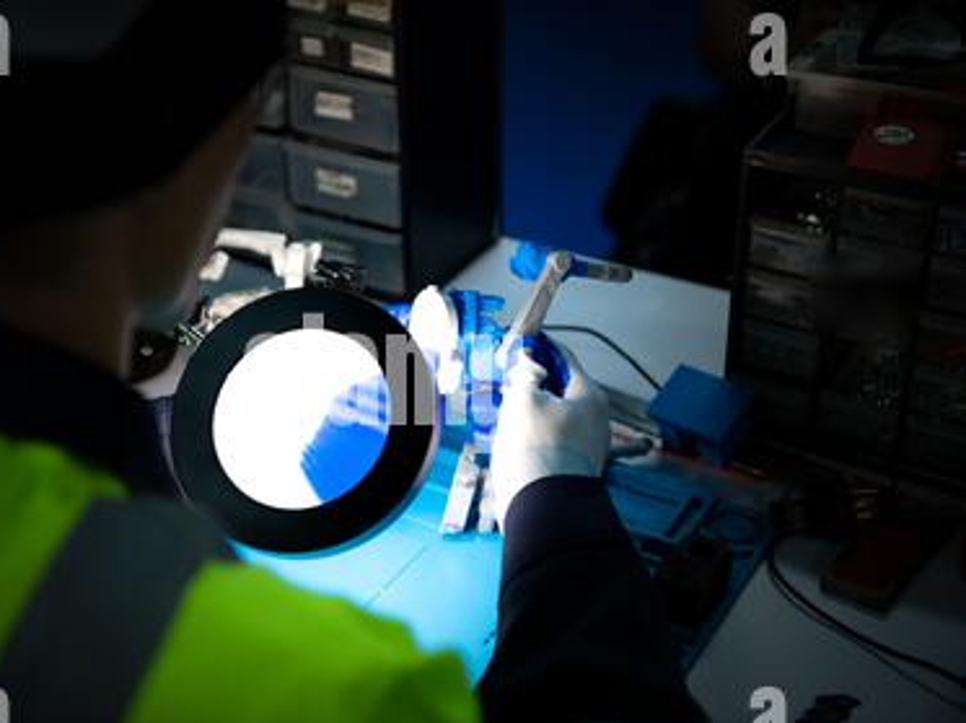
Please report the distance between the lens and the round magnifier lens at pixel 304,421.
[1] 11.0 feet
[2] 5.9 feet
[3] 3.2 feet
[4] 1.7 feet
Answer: [2]
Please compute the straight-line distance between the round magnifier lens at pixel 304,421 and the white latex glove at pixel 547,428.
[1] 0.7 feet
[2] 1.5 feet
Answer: [1]
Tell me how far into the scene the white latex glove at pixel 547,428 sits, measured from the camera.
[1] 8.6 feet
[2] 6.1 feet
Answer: [2]
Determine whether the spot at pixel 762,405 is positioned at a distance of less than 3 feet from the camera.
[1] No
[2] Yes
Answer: [1]
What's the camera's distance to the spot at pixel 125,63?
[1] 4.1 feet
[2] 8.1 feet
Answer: [1]
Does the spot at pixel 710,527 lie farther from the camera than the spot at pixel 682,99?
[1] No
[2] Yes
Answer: [1]
